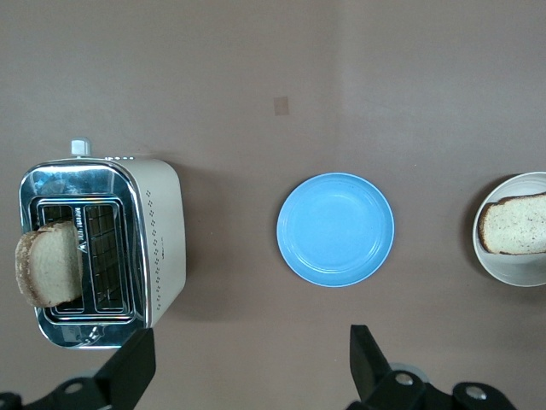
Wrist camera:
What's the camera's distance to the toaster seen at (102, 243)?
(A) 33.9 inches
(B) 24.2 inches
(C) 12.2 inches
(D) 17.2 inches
D
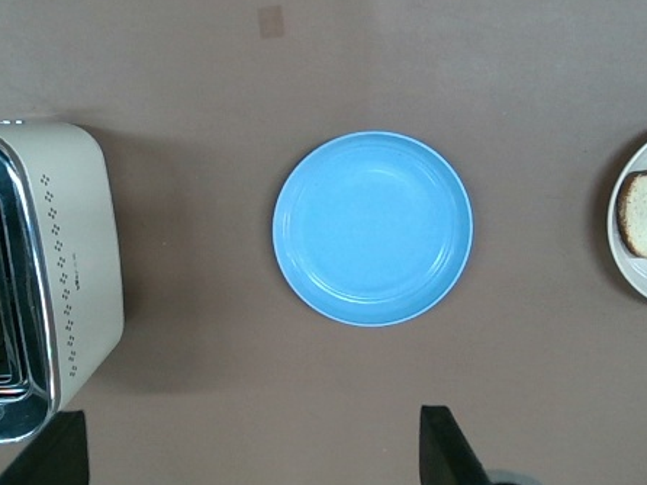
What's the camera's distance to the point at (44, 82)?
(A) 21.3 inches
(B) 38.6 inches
A
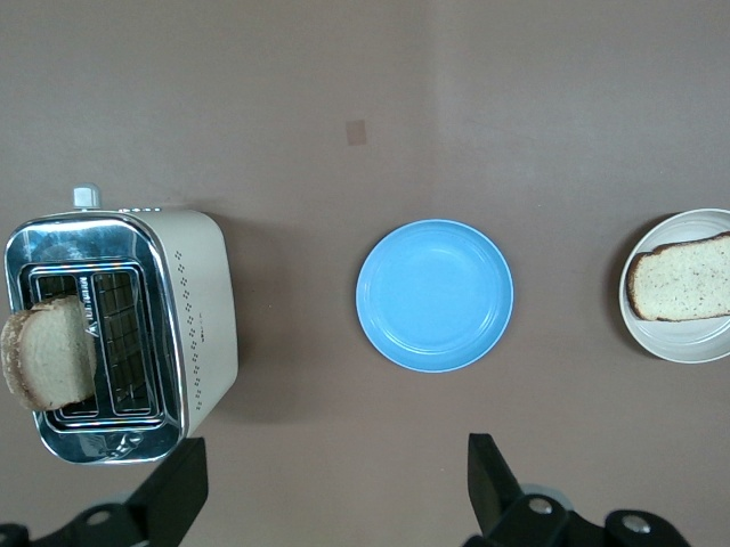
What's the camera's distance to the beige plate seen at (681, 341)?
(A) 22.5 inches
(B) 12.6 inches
A
